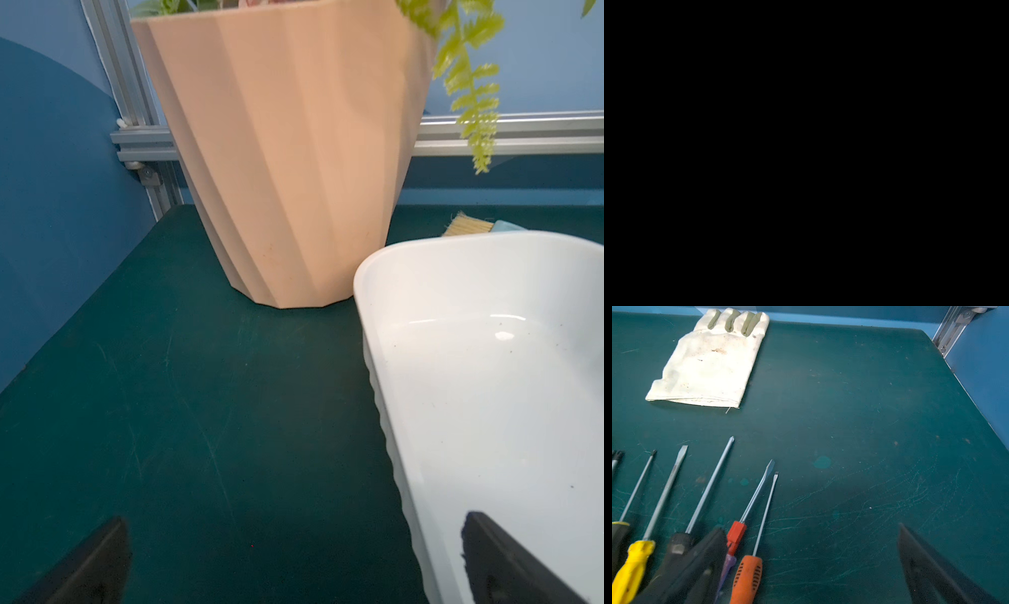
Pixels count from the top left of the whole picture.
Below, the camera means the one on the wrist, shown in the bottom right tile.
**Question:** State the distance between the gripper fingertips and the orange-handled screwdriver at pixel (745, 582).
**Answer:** 7.9 cm

